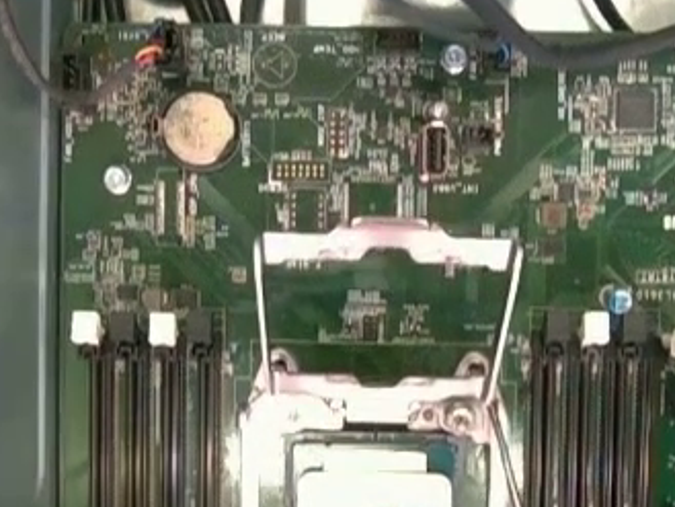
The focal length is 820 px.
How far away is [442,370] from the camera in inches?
9.12

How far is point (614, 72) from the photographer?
8.95 inches

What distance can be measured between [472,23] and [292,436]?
12.8 centimetres

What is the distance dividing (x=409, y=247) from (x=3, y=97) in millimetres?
110

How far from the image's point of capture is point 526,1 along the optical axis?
0.239 metres

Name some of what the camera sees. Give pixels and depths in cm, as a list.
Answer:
- cpu cover (413,239): 22.5 cm

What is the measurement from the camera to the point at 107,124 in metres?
0.231

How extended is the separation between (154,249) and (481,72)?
105 millimetres

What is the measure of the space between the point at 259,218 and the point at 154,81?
1.92 inches

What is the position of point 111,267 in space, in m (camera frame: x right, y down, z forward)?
(-0.064, 0.004, 0.233)

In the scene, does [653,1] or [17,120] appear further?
[653,1]

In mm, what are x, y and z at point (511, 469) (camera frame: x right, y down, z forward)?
(49, 61, 230)

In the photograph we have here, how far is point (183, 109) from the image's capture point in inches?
8.82

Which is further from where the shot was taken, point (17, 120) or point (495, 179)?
point (495, 179)

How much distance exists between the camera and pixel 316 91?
22.9 cm

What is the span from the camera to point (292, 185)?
0.756ft

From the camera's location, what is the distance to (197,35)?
9.03 inches

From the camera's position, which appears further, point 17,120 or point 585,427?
point 585,427
